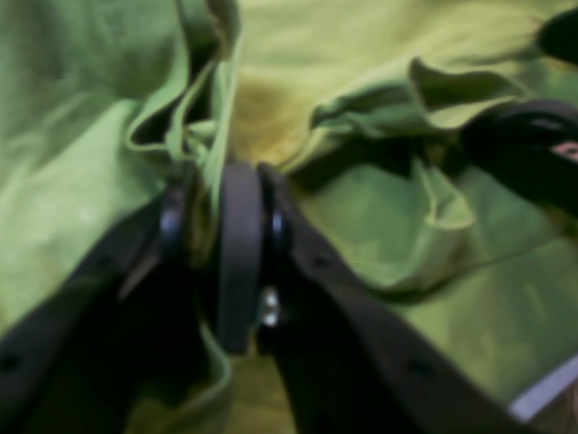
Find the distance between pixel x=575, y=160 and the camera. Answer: about 17.9 centimetres
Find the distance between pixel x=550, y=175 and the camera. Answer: about 18.7 centimetres
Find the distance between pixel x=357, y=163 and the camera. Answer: about 17.0 centimetres
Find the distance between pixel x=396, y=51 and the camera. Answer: about 20.8 centimetres
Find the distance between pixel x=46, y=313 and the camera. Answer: about 6.6 centimetres
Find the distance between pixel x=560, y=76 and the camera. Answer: about 23.9 centimetres
